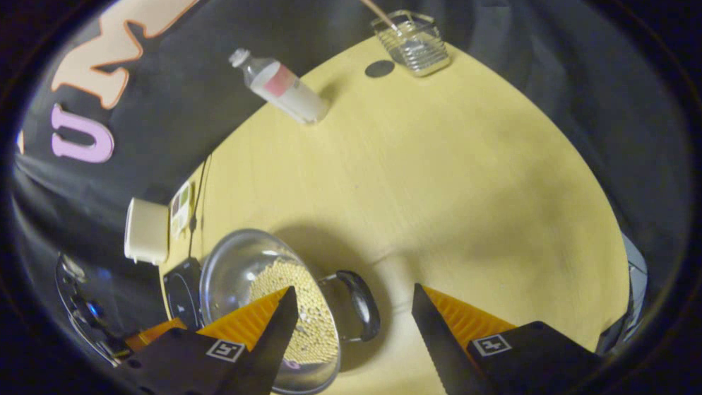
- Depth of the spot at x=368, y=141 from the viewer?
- approx. 0.305 meters
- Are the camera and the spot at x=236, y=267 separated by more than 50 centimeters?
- no
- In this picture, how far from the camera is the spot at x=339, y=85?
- approx. 0.384 meters
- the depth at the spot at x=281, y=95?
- approx. 0.295 meters
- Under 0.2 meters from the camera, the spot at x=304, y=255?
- no
